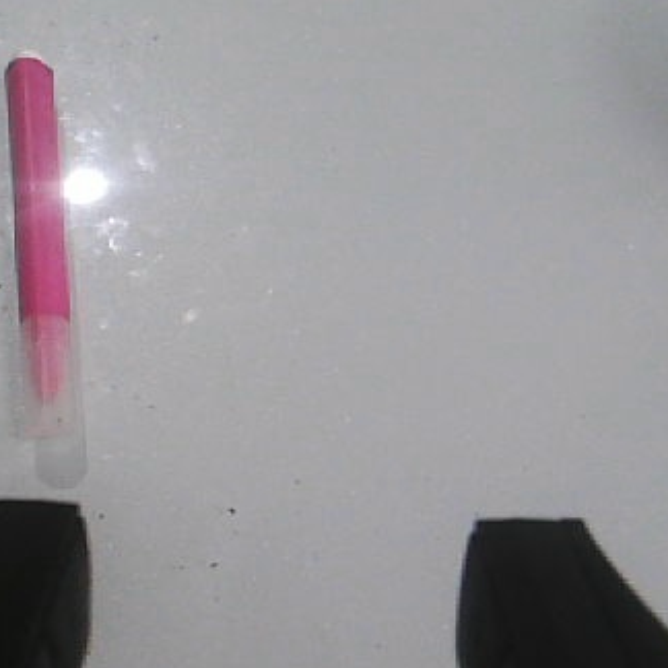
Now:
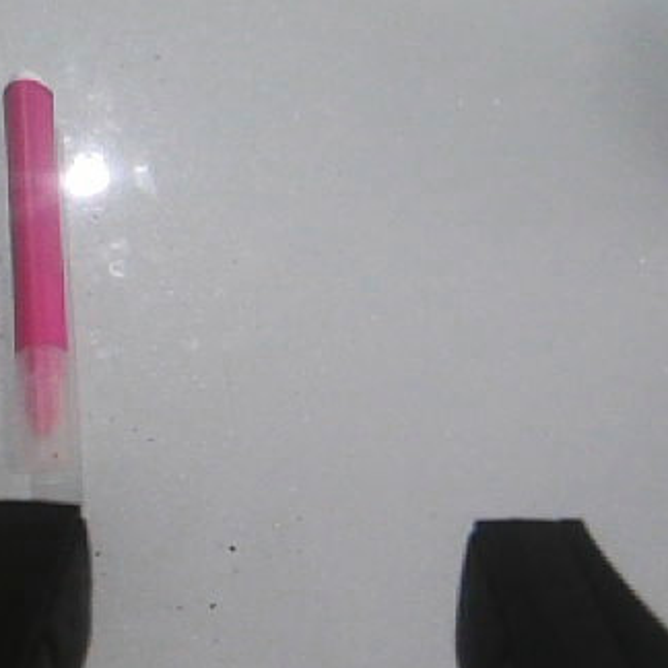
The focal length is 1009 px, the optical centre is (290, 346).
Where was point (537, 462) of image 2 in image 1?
[528, 429]
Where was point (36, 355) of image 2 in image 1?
[39, 326]
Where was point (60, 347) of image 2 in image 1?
[63, 318]
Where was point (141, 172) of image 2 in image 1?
[140, 148]
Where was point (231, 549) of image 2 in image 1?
[231, 511]
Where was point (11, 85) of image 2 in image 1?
[12, 64]
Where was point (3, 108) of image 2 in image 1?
[4, 86]
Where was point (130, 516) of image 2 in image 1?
[133, 481]
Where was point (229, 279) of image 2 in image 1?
[228, 253]
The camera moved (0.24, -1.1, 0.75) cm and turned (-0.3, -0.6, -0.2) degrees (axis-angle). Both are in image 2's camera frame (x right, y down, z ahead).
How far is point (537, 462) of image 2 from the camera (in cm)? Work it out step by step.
Same point in image 1: (528, 429)
Lens distortion: small
Corrected for the turn = (528, 429) rotated by (0.3, 0.6, 0.2) degrees = (539, 425)
Disparity in y = 425 - 462 = -37 px
Pixels from centre = 425 - 346 = 79 px
Depth = (focal length * move down - pixels from centre * move ahead) / disparity = (1009 * (-1.1) - 79 * 0.75) / (-37) = (-1109.9 - 59.25) / (-37) = -1169.15 / (-37) = 31.6 cm
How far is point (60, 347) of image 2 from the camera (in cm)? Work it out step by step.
Same point in image 1: (63, 318)
Lens distortion: small
Corrected for the turn = (63, 318) rotated by (0.3, 0.6, 0.2) degrees = (74, 312)
Disparity in y = 312 - 347 = -35 px
Pixels from centre = 312 - 346 = -34 px
Depth = (focal length * move down - pixels from centre * move ahead) / disparity = (1009 * (-1.1) - (-34) * 0.75) / (-35) = (-1109.9 - (-25.5)) / (-35) = -1084.4 / (-35) = 31.0 cm
